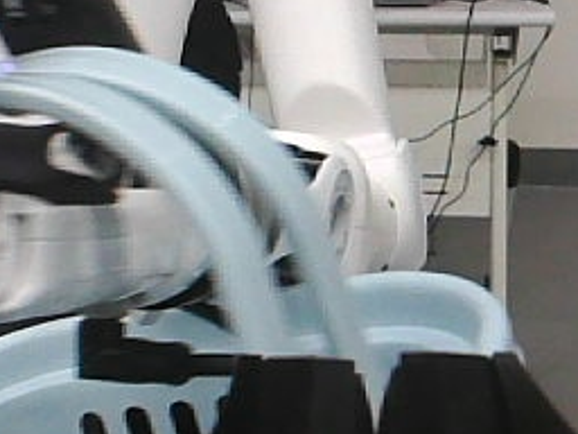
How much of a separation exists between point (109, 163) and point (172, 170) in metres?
0.084

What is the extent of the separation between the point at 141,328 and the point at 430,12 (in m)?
1.776

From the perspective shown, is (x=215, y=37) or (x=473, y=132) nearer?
(x=215, y=37)

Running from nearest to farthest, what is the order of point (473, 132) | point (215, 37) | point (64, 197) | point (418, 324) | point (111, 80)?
point (111, 80), point (64, 197), point (418, 324), point (215, 37), point (473, 132)

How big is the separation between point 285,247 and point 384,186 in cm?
39.2

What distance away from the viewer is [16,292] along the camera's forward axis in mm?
281

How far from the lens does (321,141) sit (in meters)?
0.633

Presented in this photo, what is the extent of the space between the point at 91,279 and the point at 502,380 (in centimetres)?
19.2

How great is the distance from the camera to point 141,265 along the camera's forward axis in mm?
306

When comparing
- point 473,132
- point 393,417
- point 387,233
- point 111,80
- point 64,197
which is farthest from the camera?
point 473,132

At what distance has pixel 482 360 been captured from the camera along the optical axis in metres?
0.118

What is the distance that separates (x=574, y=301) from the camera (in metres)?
2.732

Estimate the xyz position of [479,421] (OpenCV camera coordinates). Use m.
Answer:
(0.018, 0.019, 0.107)

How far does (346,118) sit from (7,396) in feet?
1.010

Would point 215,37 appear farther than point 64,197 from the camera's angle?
Yes

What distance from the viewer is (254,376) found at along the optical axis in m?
0.114

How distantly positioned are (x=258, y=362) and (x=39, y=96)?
128 millimetres

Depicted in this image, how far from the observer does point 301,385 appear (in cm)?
11.2

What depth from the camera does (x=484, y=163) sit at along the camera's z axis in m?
2.204

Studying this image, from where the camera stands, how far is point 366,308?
0.384 meters

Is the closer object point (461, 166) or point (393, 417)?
point (393, 417)

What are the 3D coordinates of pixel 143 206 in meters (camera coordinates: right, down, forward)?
(-0.039, -0.003, 0.300)

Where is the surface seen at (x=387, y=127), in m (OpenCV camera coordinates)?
(0.058, -0.053, 0.656)
